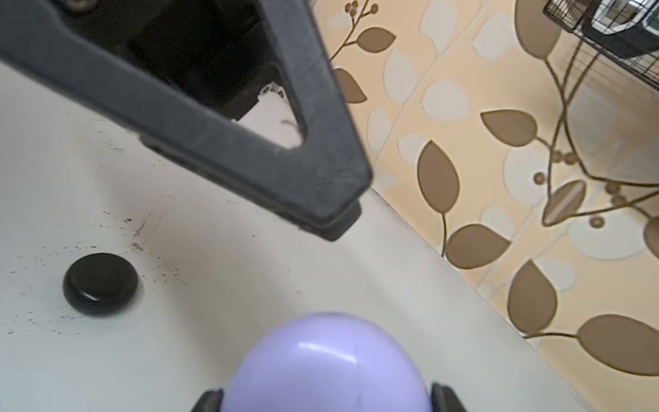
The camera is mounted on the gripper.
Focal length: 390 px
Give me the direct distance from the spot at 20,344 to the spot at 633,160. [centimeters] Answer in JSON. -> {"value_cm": 65.3}
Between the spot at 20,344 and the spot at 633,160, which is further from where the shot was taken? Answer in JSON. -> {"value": "spot at 633,160"}
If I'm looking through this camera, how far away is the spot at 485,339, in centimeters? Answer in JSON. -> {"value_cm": 52.4}
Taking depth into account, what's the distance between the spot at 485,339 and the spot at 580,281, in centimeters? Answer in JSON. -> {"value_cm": 16.1}
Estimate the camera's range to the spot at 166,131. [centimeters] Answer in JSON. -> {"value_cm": 7.7}
